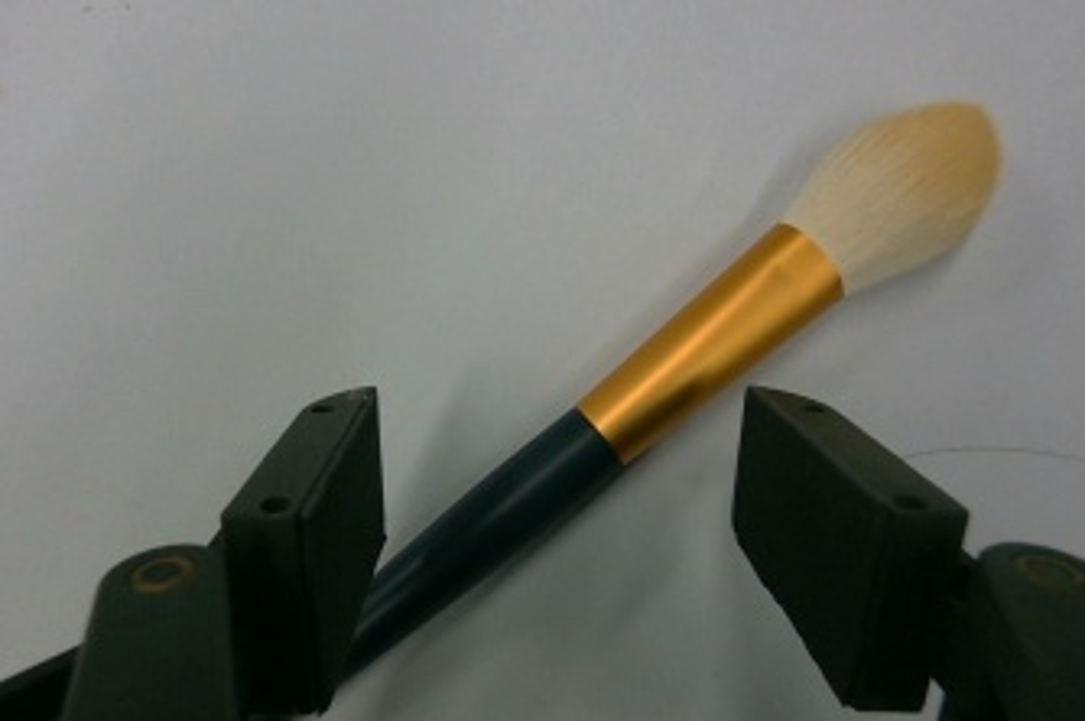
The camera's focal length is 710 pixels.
Cutting the print down the middle and keeping only the right piece, would you still have most of the gold ferrule? Answer: Yes.
If the gold ferrule were shoved to the right across the picture, would it head toward the edge or the middle? Answer: The edge.
